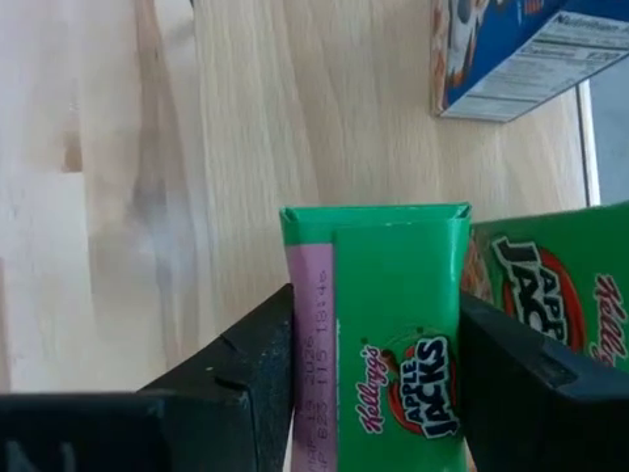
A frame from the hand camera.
Operator: From the camera, how far is the spot at pixel <422, 125>? Reply in plain English.
Robot: 21.6 cm.
Operator: If I drew a straight line from the spot at pixel <57, 266> to the spot at pixel <33, 58>, how long would it be? Reply in plain English.
Robot: Just about 11.7 cm.
Operator: Work out how far the spot at pixel <615, 329> is from the camera's viewpoint. Reply in plain English.
Robot: Looks like 10.6 cm.
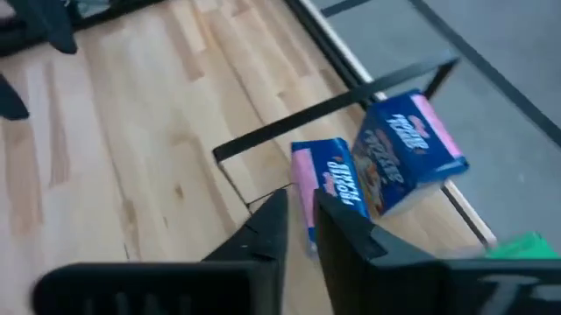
Operator: From the camera, how far is the spot at pixel <302, 255>? Reply in plain English.
Robot: 29.4 cm.
Operator: If I drew a straight line from the spot at pixel <213, 80> to the spot at pixel <101, 15>, how long would it be? Reply in plain English.
Robot: Just about 25.6 cm.
Operator: Work out how far the spot at pixel <101, 15> is from the camera's viewpoint. Reply in plain English.
Robot: Looks like 50.2 cm.
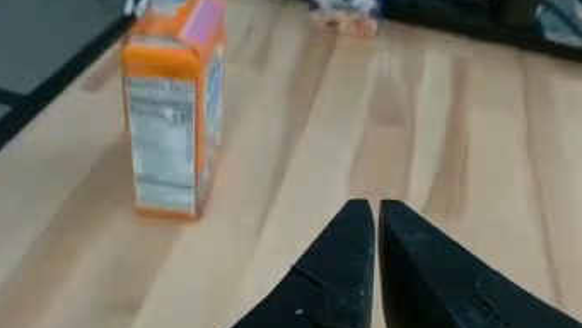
Operator: From the camera, how far is the spot at pixel <526, 134>? Reply in plain English.
Robot: 46.6 cm.
Operator: If I drew a straight line from the spot at pixel <579, 26> to the spot at pixel <326, 159>, how long would it be? Reply in plain English.
Robot: Just about 36.3 cm.
Operator: Work out how far the spot at pixel <442, 86> is from the camera's viewpoint. Reply in plain English.
Robot: Looks like 50.9 cm.
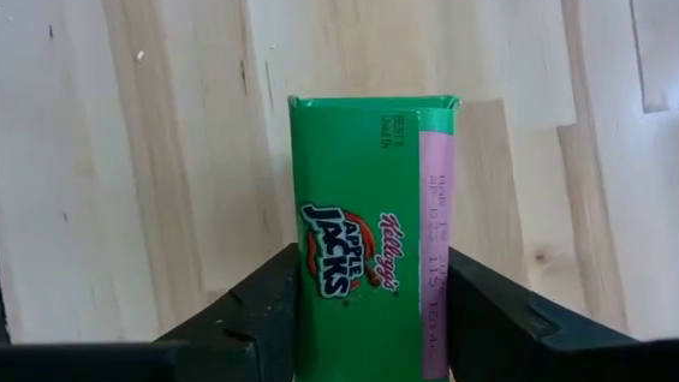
Operator: From the camera, how far is the spot at pixel <338, 366>? Reply in plain English.
Robot: 8.9 cm.
Operator: If I drew a straight line from the spot at pixel <338, 366> to the spot at pixel <494, 200>, how long would it be? Reply in plain English.
Robot: Just about 16.6 cm.
Operator: Work out how far the spot at pixel <269, 269> is from the camera's viewpoint. Reply in plain English.
Robot: Looks like 8.6 cm.
